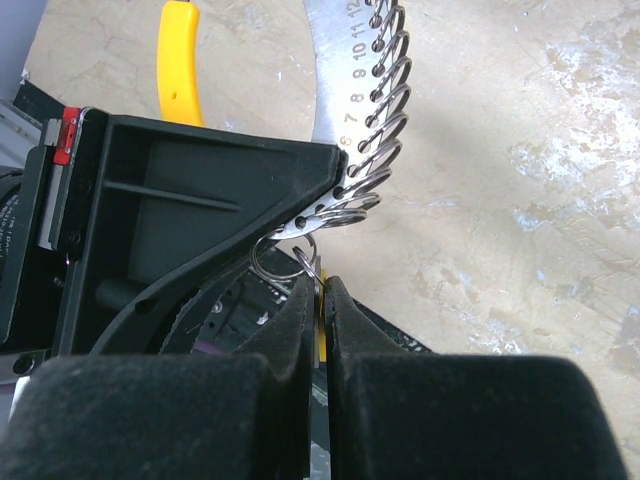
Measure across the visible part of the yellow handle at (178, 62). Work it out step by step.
True size ≈ 1.5 cm
Opposite edges: (157, 64), (195, 62)
Size in pixels = √((195 − 157)² + (64 − 62)²) = 38 px
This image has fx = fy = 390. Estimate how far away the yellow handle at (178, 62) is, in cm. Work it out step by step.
Depth = focal length × true size / size in pixels = 390 × 1.5 / 38 = 15.4 cm
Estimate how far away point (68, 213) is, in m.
0.128
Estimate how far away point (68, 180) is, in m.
0.127
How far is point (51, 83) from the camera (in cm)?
44.3
